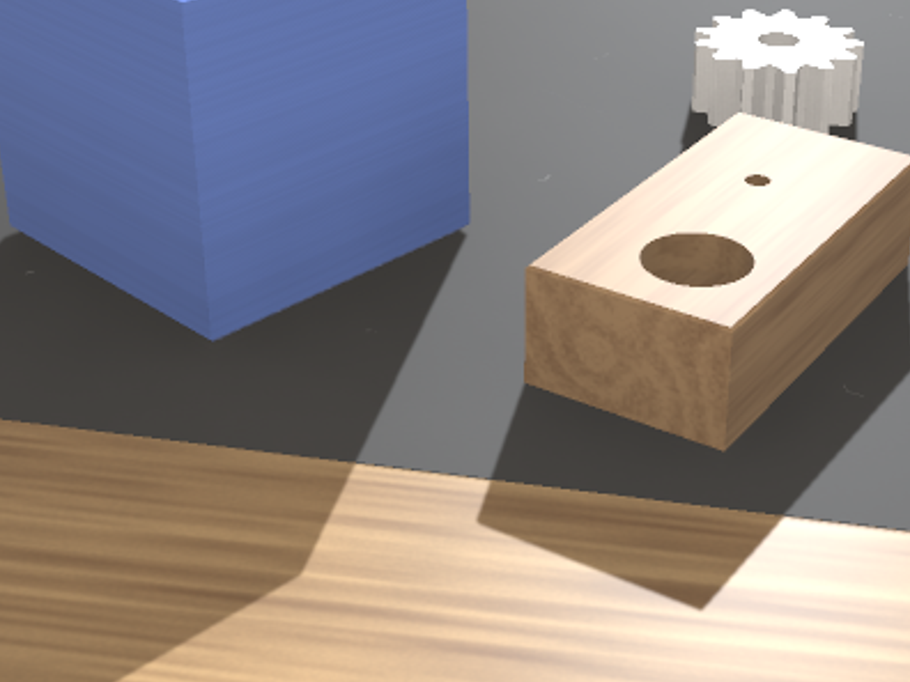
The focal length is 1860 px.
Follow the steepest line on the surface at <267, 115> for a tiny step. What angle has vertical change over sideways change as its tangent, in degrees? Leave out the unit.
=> 90
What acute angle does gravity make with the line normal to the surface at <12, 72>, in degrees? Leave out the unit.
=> 90
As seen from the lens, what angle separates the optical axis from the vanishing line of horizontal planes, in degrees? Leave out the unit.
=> 31
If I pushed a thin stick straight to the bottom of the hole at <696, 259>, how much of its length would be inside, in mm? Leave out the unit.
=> 6
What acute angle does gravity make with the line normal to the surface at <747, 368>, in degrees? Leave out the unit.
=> 90
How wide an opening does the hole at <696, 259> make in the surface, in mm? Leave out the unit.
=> 17
